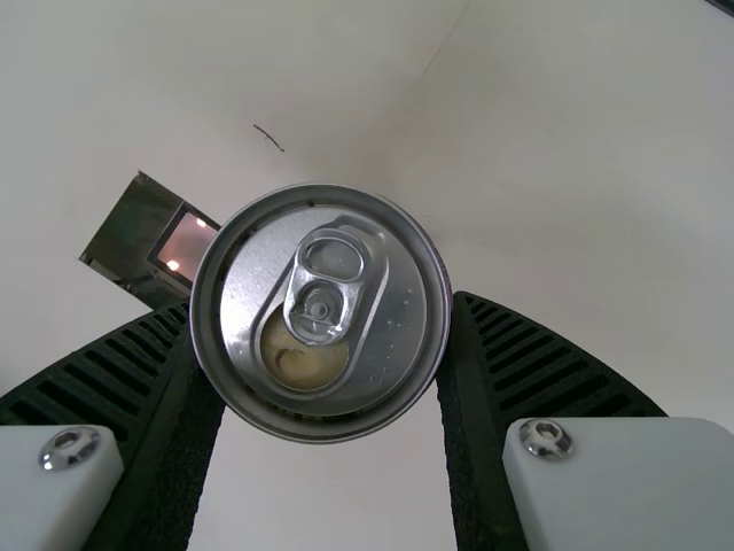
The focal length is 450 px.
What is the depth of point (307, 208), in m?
0.098
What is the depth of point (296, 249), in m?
0.095
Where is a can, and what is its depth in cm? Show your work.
Pixel: (395, 346)
Opposite edges: (196, 273), (442, 355)
Span in pixels = √((442 − 196)² + (355 − 273)²) = 259 px
Actual span ≈ 5.5 cm
Depth = focal length × actual span / span in pixels = 450 × 5.5 / 259 = 9.6 cm
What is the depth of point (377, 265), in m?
0.098
